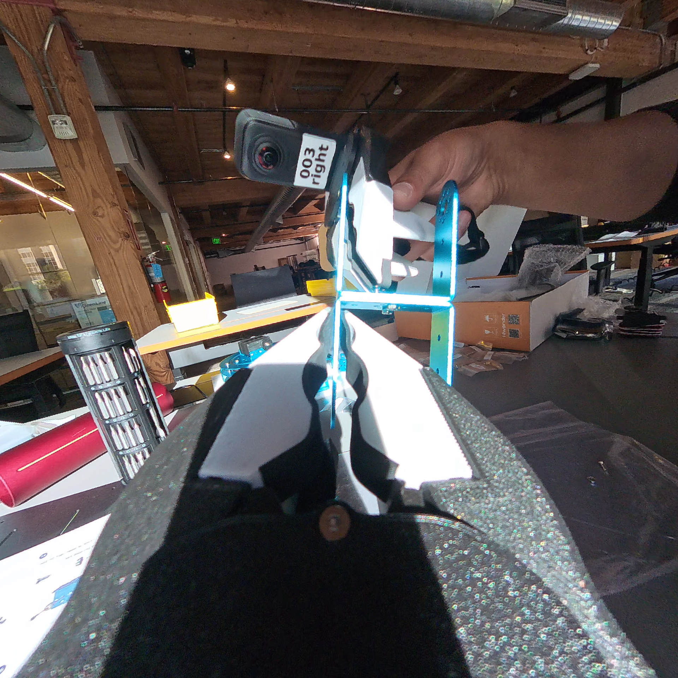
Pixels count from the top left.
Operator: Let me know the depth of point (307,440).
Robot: The depth is 2.8 in.
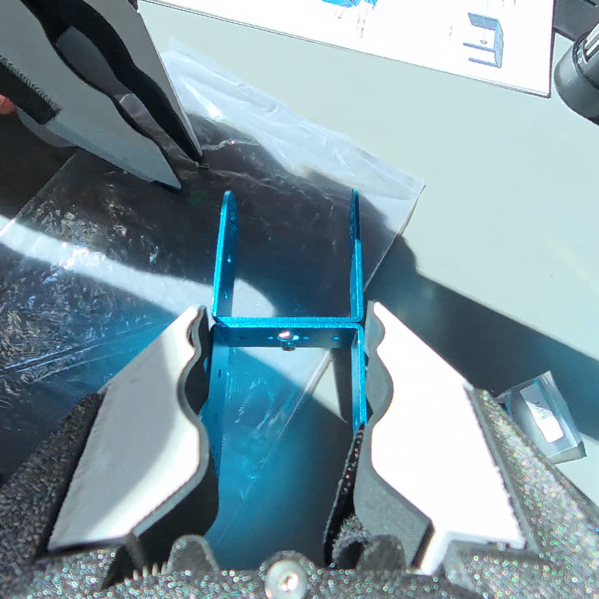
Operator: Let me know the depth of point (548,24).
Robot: The depth is 11.5 in.
